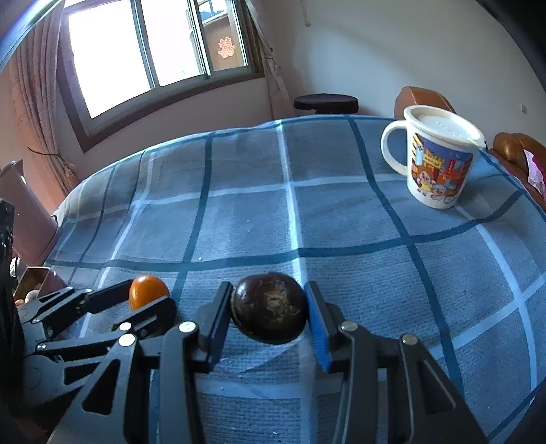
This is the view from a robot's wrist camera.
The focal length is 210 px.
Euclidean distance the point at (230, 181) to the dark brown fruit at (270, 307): 19.6 cm
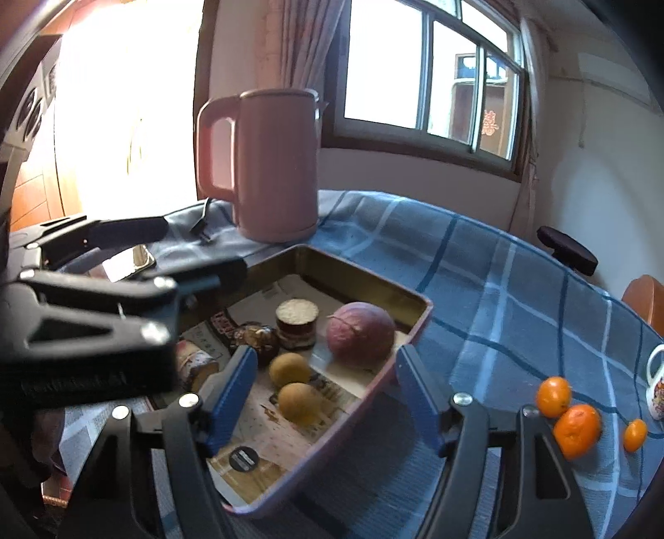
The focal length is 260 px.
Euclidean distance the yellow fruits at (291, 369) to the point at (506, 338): 22.1 cm
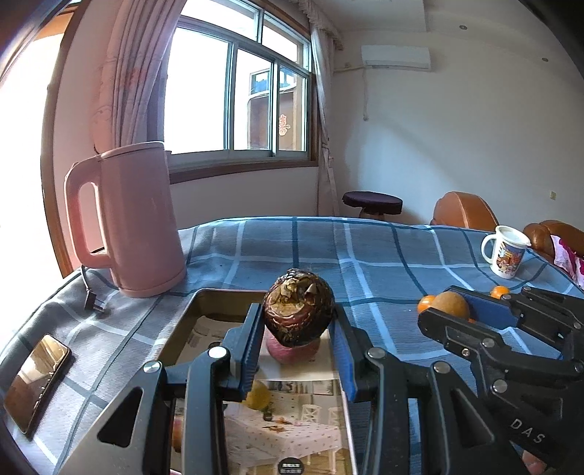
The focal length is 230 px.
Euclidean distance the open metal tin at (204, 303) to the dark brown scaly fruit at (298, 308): 18.5 cm
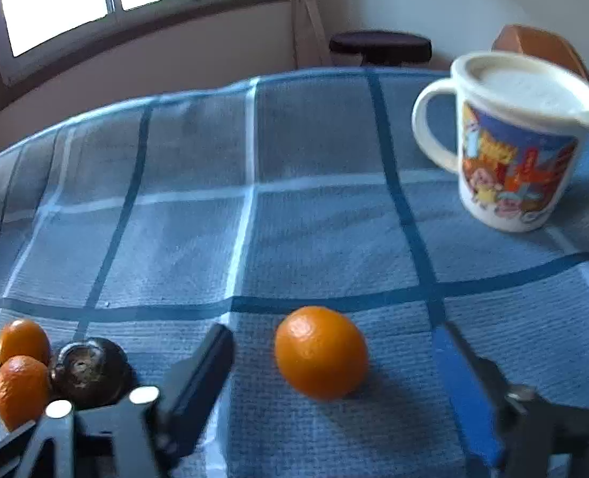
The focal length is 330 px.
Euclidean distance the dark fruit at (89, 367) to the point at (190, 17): 168.4 cm
